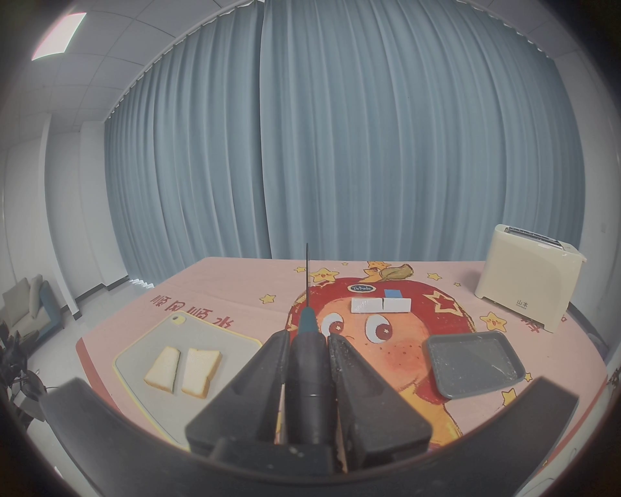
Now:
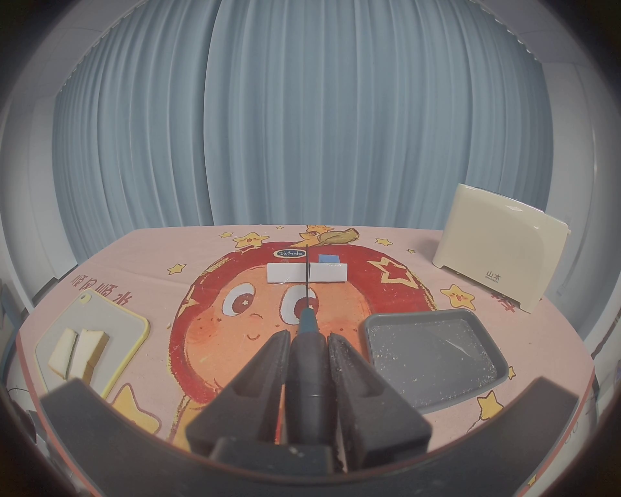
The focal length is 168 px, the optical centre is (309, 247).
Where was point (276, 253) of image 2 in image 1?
[349, 288]
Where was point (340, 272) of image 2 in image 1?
[404, 305]
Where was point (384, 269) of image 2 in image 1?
[436, 301]
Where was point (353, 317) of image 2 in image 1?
[417, 338]
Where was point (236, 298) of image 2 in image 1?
[330, 325]
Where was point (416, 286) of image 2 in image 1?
[461, 315]
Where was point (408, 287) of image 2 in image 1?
[455, 315]
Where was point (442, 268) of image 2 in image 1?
[483, 298]
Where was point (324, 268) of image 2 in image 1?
[393, 302]
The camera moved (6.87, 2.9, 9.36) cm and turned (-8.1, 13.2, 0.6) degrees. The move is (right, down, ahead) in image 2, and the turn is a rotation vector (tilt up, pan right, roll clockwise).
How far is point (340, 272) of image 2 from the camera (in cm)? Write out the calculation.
Match in image 1: (404, 305)
Lens distortion: too large to triangulate
Estimated depth ≈ 24.2 cm
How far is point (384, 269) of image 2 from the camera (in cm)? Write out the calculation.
Match in image 1: (436, 301)
Lens distortion: too large to triangulate
Estimated depth ≈ 27.9 cm
